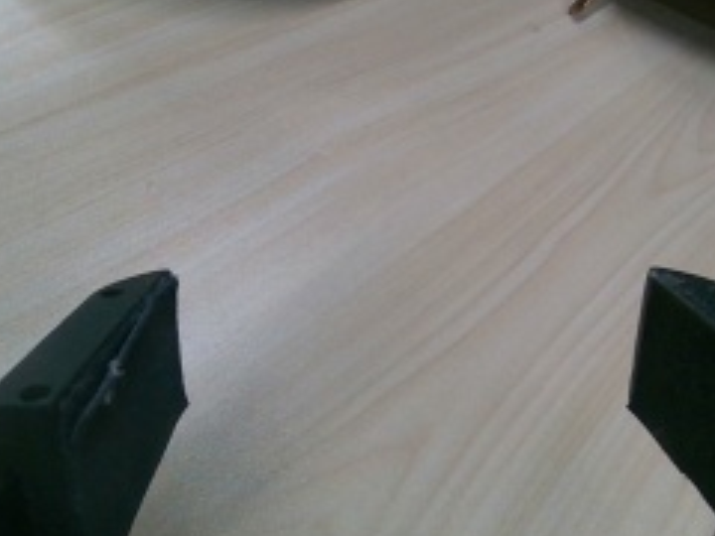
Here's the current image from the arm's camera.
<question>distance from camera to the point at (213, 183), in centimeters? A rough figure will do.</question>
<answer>17 centimeters.</answer>
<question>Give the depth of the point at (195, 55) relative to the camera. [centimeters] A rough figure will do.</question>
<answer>19 centimeters.</answer>
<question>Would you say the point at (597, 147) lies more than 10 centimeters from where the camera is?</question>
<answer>Yes.</answer>
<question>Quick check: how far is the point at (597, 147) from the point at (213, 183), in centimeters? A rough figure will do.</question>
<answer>14 centimeters.</answer>
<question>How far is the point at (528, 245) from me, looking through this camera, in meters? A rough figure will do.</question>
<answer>0.20 meters.</answer>
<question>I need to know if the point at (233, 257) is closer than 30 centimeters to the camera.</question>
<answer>Yes.</answer>
